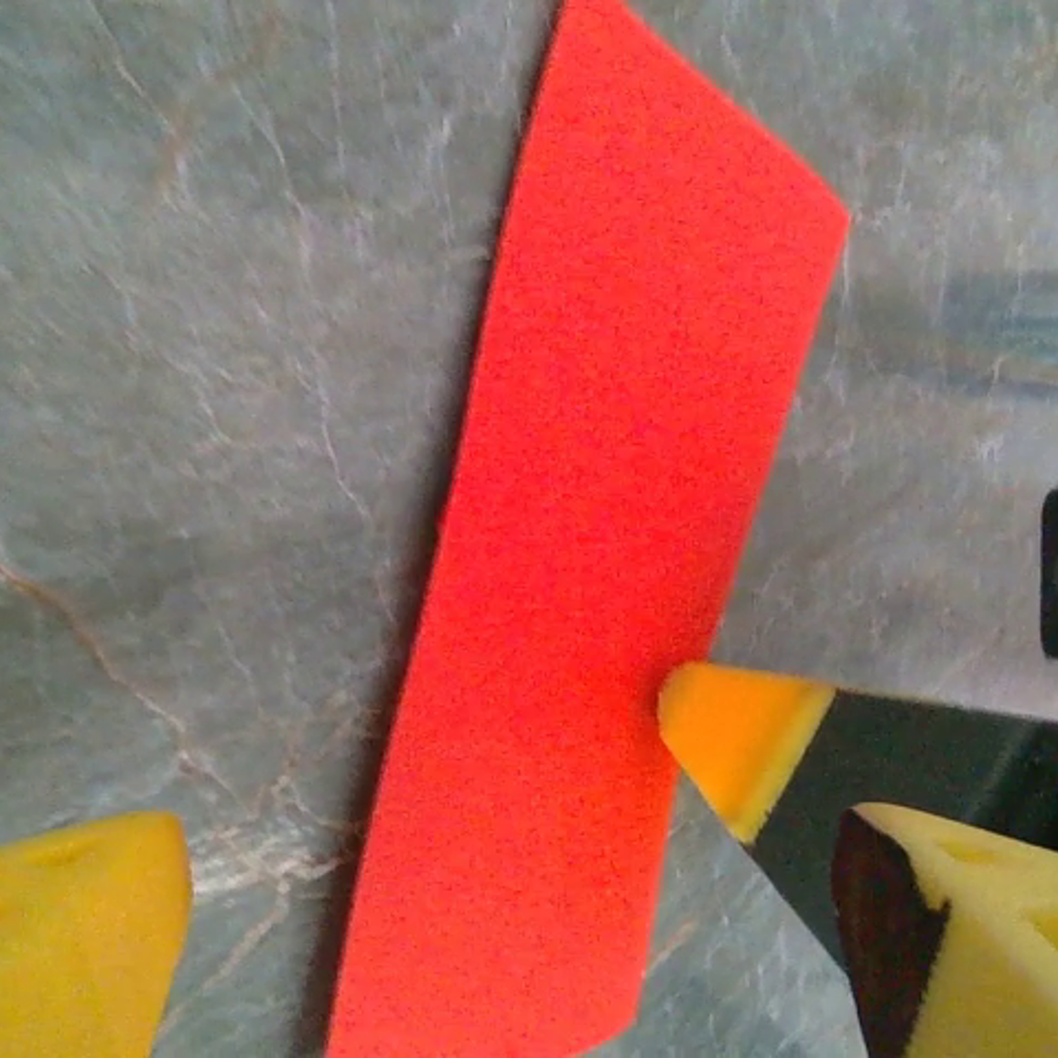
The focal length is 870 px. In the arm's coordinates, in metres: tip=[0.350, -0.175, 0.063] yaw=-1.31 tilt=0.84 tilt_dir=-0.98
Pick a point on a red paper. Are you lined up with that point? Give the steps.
Red paper: pixel (668, 254)
Going straight down, the gripper lands at: (260, 720)
Error right in the image ≈ 0.098 m
Error up in the image ≈ 0.071 m
Image right, in the arm's axes = (cos(yaw), sin(yaw)) = (cos(-1.31), sin(-1.31)) = (0.258, -0.966)
Image up, in the arm's axes = (-sin(yaw), cos(yaw)) = (0.966, 0.258)
Move = error right × image right + error up × image up = 0.098 × (0.258, -0.966) + 0.071 × (0.966, 0.258) = (0.094, -0.076) m
Goal = tip + move = (0.350, -0.175) + (0.094, -0.076) = (0.444, -0.251) m
Length of the move = √(0.094² + (-0.076)²) = 0.121 m
Lined up (within 0.02 m)? 0.121 ≥ 0.02, so no
